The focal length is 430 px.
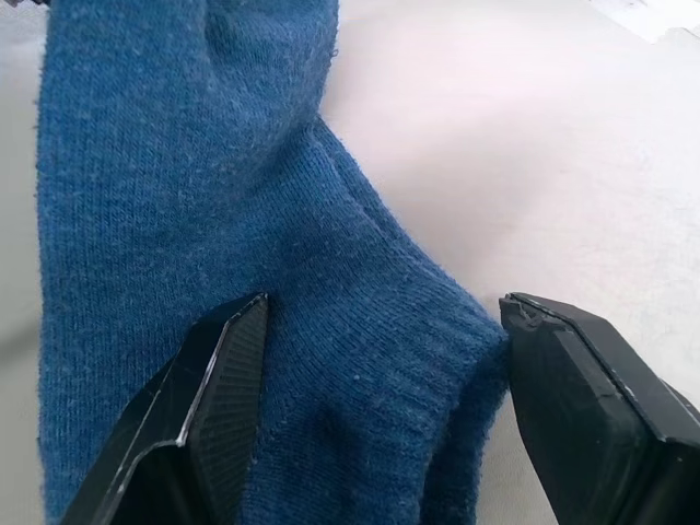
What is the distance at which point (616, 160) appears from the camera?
0.155m

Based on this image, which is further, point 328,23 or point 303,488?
point 328,23

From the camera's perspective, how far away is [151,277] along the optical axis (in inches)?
3.45

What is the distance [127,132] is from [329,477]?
7.5cm

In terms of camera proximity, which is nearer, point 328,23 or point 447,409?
point 447,409

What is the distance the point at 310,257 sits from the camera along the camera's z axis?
0.331ft

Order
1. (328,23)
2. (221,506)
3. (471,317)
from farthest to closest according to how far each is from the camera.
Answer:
(328,23) > (471,317) > (221,506)

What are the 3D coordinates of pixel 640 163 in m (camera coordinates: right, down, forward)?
(0.110, -0.036, 0.156)

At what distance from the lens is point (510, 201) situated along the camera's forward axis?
137mm

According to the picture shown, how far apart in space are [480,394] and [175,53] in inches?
3.45

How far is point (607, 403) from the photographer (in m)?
0.061

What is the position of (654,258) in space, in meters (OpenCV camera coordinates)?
(0.099, -0.001, 0.134)

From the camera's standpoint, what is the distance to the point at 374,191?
0.109 metres

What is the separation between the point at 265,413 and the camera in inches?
3.50

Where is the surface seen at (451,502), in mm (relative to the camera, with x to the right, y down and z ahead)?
(21, 46, 82)

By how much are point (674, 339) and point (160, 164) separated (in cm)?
14.0

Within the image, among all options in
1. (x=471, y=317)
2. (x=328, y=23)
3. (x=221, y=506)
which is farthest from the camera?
(x=328, y=23)

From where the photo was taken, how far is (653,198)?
0.148m

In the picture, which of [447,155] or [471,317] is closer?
[471,317]

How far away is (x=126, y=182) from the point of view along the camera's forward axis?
7.8 cm

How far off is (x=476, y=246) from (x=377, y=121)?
0.054 meters

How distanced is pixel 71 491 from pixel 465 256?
0.104 metres

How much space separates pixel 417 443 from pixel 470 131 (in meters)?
0.112
